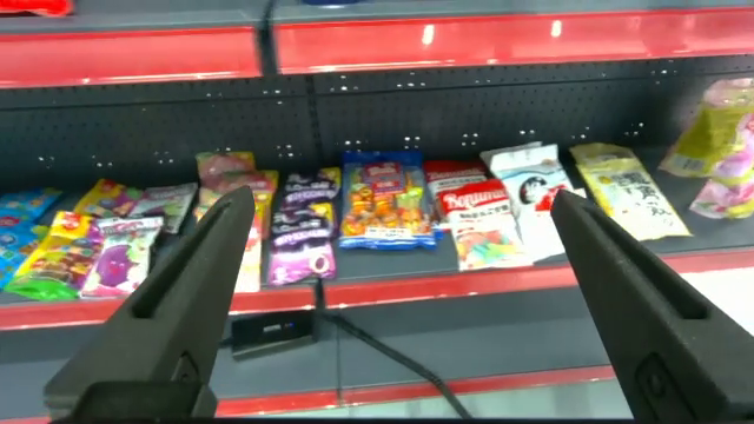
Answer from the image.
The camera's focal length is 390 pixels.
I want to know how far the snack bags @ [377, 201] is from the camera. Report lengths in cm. approx. 68.9cm
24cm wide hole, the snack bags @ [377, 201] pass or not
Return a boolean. true
